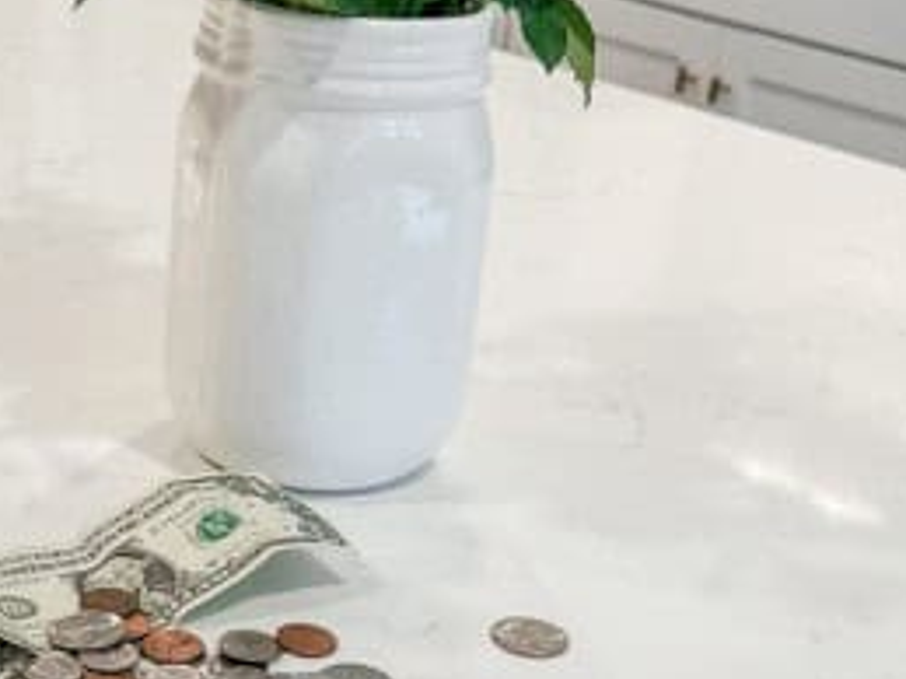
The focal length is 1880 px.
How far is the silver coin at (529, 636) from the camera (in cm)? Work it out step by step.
Endpoints: (489, 634), (569, 642)
Physical size ≈ 2.9 cm
Size in the image = √((569 − 489)² + (642 − 634)²) = 80 px
Distance = focal length × physical size / size in the image = 1880 × 2.9 / 80 = 68.2 cm
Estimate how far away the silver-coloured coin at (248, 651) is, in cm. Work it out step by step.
Endpoints: (217, 644), (280, 651)
Physical size ≈ 2.2 cm
Size in the image = √((280 − 217)² + (651 − 644)²) = 63 px
Distance = focal length × physical size / size in the image = 1880 × 2.2 / 63 = 65.7 cm
